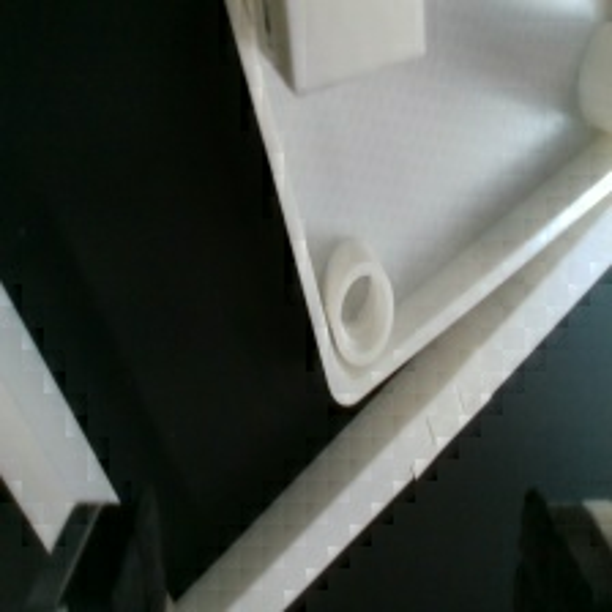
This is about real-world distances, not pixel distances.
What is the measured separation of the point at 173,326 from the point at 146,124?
2.41 inches

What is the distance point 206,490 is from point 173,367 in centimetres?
5.0

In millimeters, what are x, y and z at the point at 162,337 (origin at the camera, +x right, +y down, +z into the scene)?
(-80, 11, 235)

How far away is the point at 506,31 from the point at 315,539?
19.2 centimetres

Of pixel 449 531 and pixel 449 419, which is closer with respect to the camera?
pixel 449 419

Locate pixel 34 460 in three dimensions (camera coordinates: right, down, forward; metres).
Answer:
(-0.131, 0.043, 0.205)

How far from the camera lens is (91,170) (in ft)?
0.694

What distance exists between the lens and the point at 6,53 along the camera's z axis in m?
0.195

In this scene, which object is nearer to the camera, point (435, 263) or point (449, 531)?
point (435, 263)

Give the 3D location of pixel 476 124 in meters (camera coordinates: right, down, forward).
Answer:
(0.094, -0.056, 0.244)

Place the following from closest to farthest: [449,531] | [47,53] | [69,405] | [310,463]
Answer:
1. [47,53]
2. [69,405]
3. [310,463]
4. [449,531]

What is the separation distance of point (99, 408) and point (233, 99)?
4.69 inches

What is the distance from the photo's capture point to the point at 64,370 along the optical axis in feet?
0.747

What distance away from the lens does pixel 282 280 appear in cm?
24.2

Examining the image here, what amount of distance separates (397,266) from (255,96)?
0.103 metres

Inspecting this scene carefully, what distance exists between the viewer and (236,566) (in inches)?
10.33

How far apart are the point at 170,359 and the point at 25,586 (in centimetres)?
11.5

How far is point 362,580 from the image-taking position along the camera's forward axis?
0.297 meters

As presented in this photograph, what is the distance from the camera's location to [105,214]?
0.710 ft

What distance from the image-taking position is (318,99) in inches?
8.84

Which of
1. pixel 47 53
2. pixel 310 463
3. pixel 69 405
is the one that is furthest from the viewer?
pixel 310 463

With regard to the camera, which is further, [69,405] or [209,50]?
[69,405]

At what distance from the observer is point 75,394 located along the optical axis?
0.232 m
